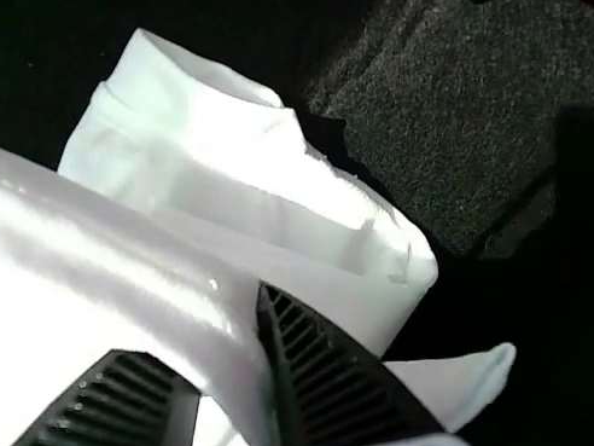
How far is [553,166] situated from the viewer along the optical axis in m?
0.171

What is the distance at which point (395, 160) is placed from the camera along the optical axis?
16.9 cm

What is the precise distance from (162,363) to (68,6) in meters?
0.114

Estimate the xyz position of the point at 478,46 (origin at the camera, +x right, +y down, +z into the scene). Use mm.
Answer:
(53, -51, 163)

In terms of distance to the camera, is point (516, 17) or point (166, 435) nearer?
point (166, 435)

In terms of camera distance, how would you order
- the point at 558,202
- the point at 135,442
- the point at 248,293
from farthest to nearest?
the point at 558,202 > the point at 248,293 > the point at 135,442

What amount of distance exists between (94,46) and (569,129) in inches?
5.66

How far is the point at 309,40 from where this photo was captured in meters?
0.162

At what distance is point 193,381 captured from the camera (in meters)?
0.103

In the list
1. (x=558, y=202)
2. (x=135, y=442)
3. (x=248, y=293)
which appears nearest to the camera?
(x=135, y=442)

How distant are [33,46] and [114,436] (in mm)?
125

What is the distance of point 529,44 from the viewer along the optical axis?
0.163 m

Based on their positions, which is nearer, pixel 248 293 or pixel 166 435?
pixel 166 435

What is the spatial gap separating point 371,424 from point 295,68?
0.110 metres

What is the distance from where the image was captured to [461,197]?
0.173 metres

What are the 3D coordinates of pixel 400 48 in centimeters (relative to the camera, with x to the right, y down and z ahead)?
(3.0, -5.1, 16.3)

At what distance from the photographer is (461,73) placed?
0.165 meters

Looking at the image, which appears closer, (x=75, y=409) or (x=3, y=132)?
(x=75, y=409)

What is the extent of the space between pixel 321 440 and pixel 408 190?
0.338 ft

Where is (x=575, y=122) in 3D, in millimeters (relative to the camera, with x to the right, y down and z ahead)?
(83, -30, 169)

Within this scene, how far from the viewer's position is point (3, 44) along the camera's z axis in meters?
0.160

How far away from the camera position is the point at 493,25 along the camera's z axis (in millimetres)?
162

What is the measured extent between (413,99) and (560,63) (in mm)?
44
